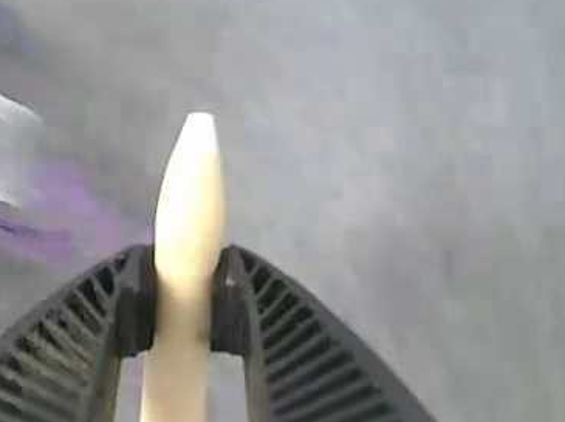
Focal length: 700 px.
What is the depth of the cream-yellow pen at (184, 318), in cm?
12.5
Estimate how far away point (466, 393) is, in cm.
21.6
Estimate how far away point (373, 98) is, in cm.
25.5
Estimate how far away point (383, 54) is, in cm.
26.0
